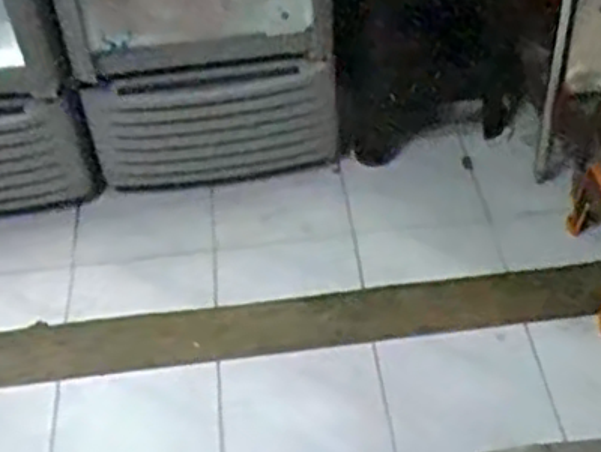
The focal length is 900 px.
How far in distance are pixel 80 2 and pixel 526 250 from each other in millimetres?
1080

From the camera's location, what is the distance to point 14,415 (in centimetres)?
167.5

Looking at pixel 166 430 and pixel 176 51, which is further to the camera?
pixel 176 51

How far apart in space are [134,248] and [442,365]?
2.248 ft

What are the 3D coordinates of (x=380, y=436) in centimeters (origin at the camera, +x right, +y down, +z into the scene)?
(15.1, 39.4, 168.5)

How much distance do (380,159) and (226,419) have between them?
2.374 feet

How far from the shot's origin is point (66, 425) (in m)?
1.654

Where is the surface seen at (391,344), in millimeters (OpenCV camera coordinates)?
(174, 227, 1723)

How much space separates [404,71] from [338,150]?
230mm

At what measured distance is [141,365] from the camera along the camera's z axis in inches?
68.75

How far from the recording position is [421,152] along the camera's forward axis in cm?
204.4

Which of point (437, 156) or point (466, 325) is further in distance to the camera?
point (437, 156)

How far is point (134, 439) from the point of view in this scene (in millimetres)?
1626

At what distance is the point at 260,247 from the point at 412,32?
22.14 inches

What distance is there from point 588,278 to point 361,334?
0.442 metres

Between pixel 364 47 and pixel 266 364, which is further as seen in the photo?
pixel 364 47

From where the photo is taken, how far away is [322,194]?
6.201 ft

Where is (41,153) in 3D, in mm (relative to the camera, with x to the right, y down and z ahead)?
(-555, -155, 1973)

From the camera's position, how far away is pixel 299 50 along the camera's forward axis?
1.904 meters

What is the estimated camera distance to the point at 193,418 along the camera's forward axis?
5.400ft

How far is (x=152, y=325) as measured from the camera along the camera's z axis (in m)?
1.812
